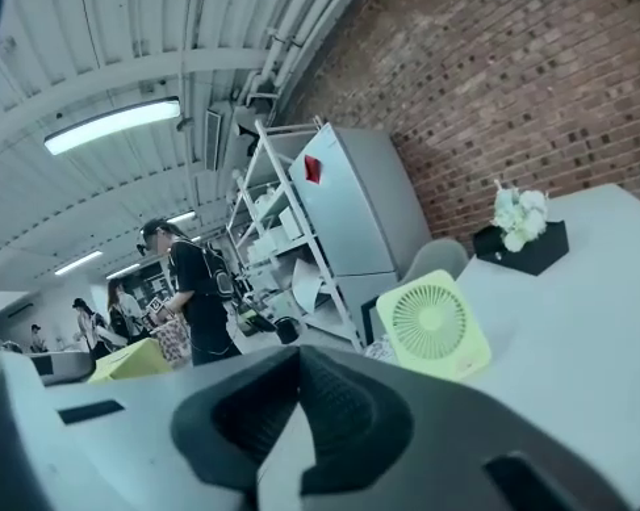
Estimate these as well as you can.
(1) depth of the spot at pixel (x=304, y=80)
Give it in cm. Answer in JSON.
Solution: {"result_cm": 158.5}
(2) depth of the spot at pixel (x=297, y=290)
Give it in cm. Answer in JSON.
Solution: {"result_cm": 188.3}
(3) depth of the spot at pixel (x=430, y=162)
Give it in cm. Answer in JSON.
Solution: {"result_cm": 116.7}
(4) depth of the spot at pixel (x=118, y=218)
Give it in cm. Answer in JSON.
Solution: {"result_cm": 268.7}
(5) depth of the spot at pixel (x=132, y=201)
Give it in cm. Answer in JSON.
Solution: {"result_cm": 251.9}
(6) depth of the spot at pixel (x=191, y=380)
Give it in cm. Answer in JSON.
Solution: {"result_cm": 6.9}
